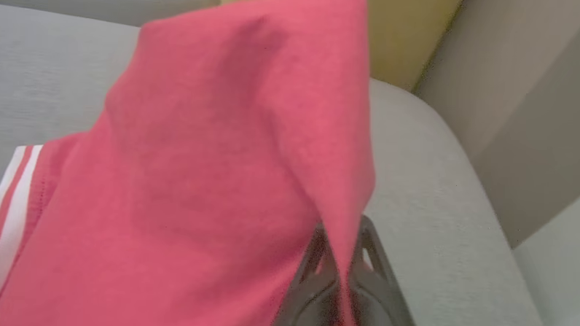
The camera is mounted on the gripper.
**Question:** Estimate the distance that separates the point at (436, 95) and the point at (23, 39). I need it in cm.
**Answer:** 48.0 cm.

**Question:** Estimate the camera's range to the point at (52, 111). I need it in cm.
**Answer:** 27.6 cm.

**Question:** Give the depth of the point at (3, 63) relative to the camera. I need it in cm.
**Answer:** 30.5 cm.

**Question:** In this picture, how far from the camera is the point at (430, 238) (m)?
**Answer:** 0.285 m.

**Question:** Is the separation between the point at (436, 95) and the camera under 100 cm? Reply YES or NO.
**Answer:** YES.

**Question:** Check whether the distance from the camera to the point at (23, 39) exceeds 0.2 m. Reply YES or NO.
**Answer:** YES.

